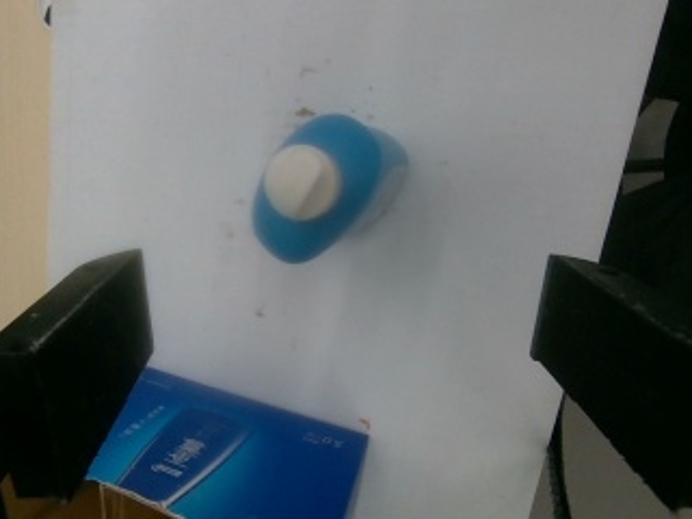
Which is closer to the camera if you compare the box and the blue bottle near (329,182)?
the blue bottle
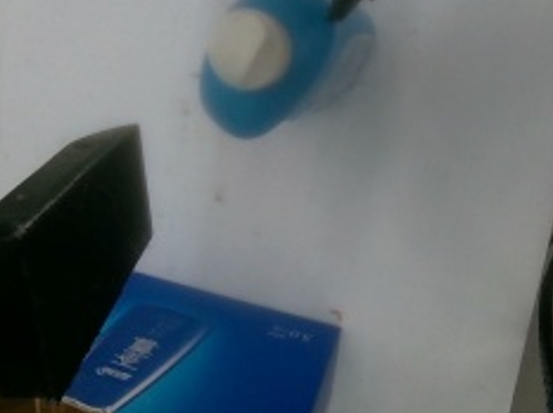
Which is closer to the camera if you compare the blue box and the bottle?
the bottle
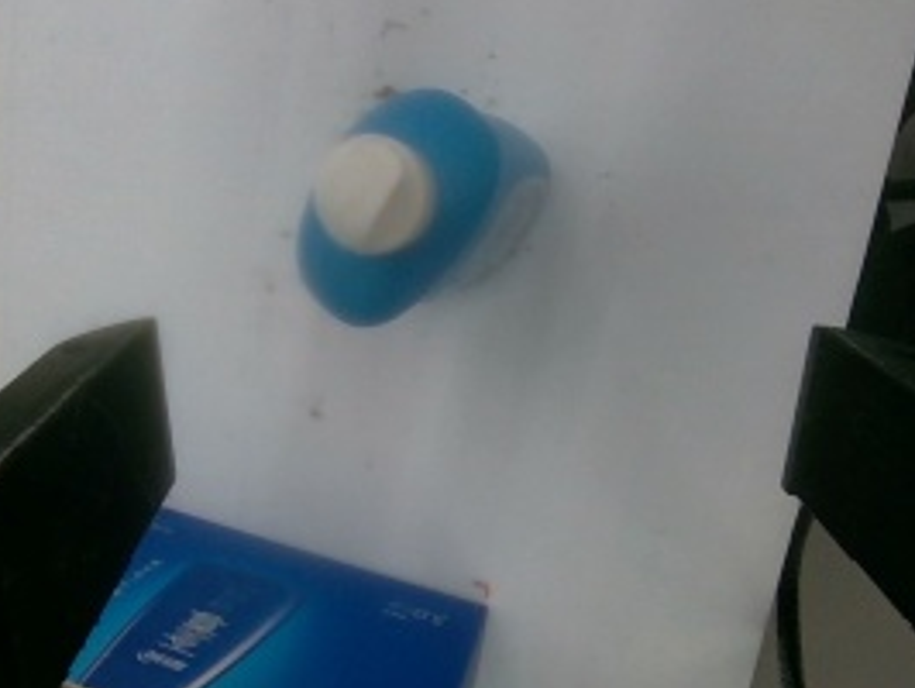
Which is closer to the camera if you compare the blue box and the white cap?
the white cap
